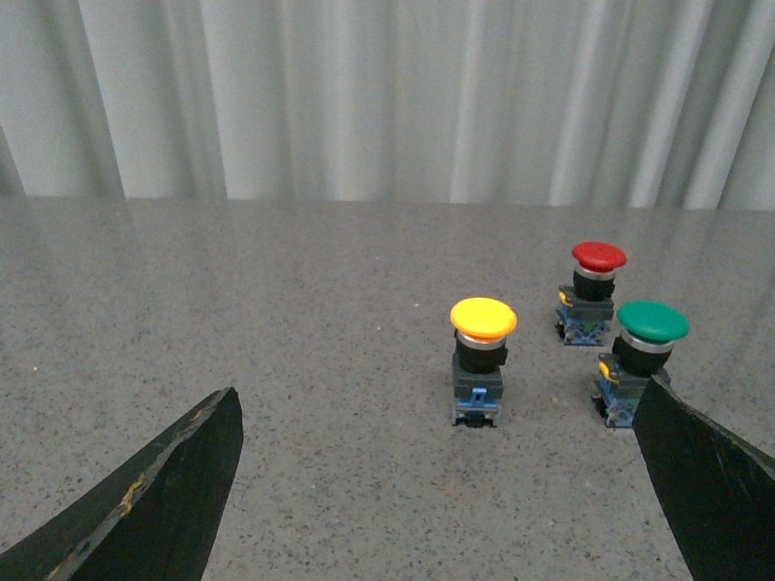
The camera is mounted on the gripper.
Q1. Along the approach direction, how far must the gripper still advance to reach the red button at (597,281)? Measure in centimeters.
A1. 23.4 centimeters

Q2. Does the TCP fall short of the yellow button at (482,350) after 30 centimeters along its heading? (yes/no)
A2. no

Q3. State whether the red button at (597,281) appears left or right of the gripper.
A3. right

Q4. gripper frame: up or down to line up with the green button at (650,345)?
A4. down

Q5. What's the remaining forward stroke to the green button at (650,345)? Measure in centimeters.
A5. 14.4 centimeters

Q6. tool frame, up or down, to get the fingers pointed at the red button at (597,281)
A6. down

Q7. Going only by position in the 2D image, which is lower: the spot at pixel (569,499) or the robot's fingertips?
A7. the spot at pixel (569,499)

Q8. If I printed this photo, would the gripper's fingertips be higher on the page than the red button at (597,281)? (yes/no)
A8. no

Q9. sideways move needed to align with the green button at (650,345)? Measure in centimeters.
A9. right by 14.0 centimeters

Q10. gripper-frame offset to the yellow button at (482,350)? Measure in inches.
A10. right by 1.8 inches, down by 3.9 inches, forward by 5.8 inches

